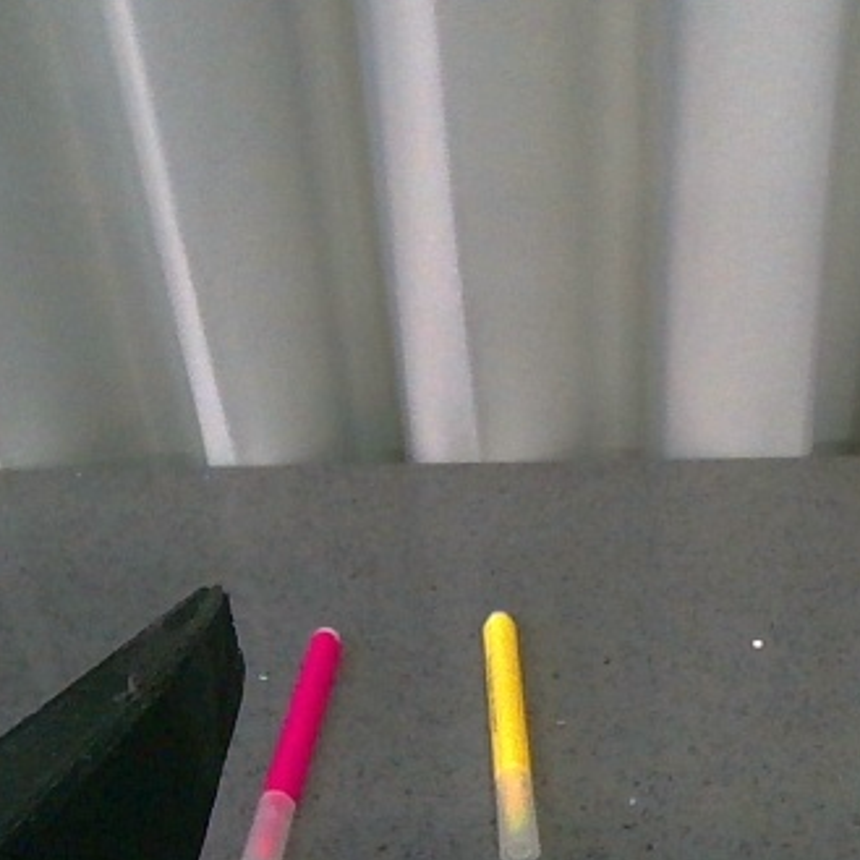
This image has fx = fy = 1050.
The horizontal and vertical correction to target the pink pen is 123 millimeters left and 285 millimeters down.
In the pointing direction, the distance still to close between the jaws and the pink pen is 214 millimeters.
